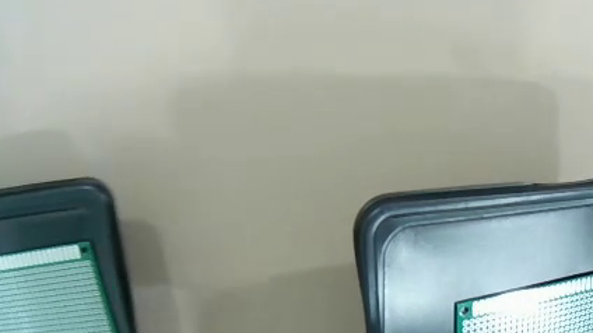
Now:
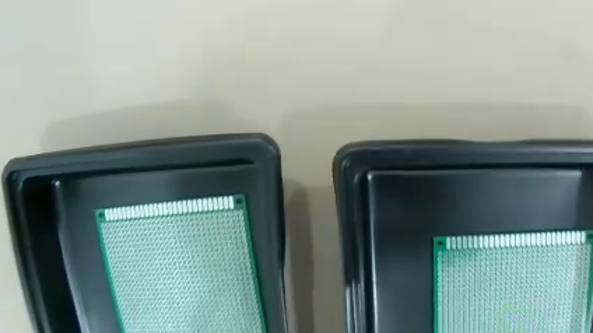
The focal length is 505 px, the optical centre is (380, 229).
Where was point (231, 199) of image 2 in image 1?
[76, 248]
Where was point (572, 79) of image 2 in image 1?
[461, 80]
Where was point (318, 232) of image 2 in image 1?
[176, 277]
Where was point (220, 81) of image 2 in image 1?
[54, 112]
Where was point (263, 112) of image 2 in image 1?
[103, 144]
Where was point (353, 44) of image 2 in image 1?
[199, 55]
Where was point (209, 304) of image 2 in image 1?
out of view
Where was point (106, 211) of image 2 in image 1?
out of view
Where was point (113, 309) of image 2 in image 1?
out of view
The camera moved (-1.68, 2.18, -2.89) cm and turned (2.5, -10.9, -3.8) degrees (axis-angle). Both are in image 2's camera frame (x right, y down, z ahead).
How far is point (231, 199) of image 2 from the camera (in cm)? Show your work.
In image 1: (76, 248)
Lens distortion: too large to triangulate
Estimated depth: about 22.1 cm
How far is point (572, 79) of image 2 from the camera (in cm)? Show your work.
In image 1: (461, 80)
Lens distortion: too large to triangulate
Estimated depth: about 21.4 cm
